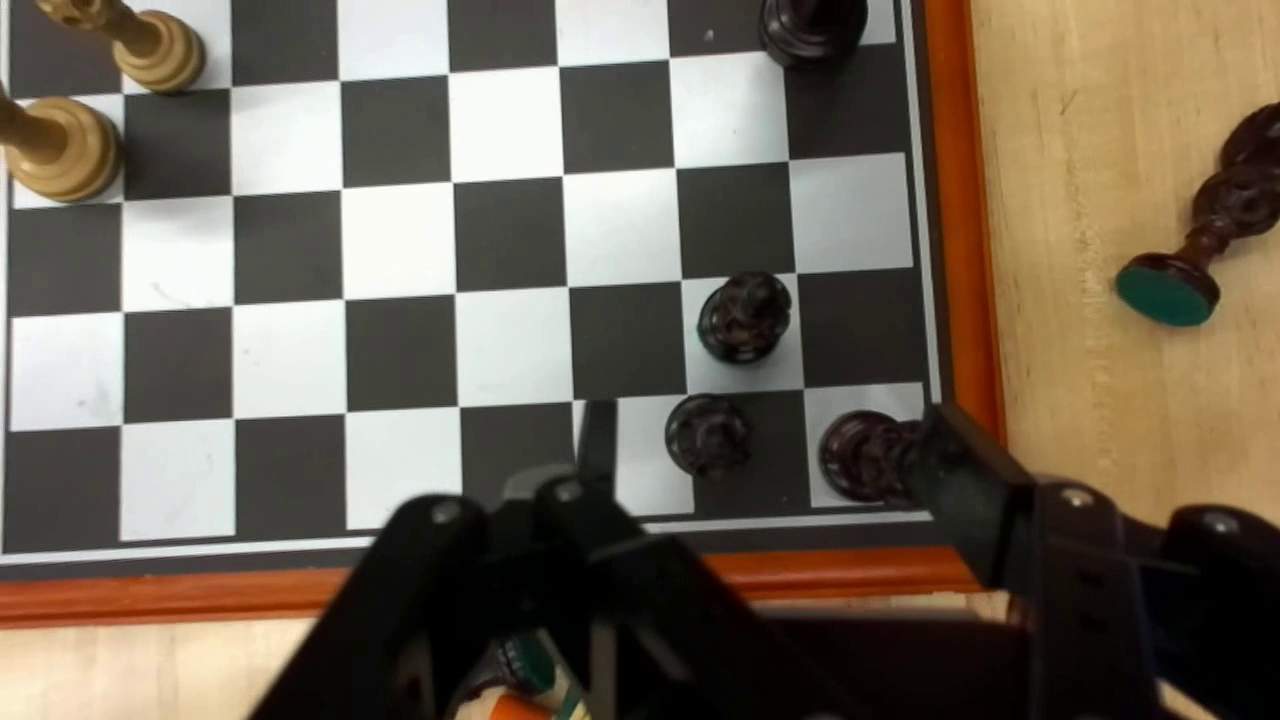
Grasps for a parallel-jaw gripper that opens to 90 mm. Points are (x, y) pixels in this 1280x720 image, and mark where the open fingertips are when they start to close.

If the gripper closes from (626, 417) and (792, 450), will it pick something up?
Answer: Yes

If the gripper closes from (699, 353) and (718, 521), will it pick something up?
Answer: No

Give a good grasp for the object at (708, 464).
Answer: [[624, 441], [794, 431]]

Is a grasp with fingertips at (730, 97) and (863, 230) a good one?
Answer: No

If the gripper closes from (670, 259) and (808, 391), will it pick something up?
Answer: Yes

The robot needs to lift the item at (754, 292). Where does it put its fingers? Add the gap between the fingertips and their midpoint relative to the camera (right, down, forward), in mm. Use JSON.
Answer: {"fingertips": [[679, 318], [813, 321]], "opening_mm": 41, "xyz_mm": [33, -13, 228]}

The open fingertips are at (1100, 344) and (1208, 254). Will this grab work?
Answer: Yes

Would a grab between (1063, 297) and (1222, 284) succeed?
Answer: No

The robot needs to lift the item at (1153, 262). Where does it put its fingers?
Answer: [[1099, 332], [1193, 249]]

